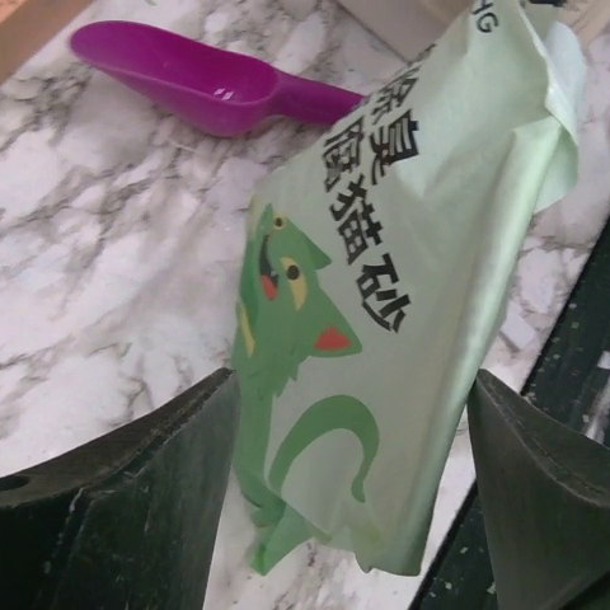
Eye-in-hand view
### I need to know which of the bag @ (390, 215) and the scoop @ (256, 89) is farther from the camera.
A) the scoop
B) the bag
A) the scoop

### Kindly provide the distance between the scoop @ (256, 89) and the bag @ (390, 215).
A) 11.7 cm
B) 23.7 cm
B) 23.7 cm

